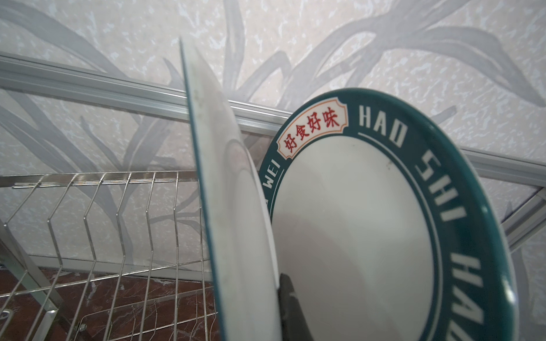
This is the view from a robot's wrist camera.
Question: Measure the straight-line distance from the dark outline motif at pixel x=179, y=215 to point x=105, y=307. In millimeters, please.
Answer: About 217 mm

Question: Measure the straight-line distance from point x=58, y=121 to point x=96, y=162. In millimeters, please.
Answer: About 73 mm

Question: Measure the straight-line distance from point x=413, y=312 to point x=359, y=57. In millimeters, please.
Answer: About 271 mm

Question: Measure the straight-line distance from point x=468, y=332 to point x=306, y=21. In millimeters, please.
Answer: About 284 mm

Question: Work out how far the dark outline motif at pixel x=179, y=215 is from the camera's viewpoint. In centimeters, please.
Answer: About 39.9 cm

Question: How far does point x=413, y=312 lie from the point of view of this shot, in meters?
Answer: About 0.095 m

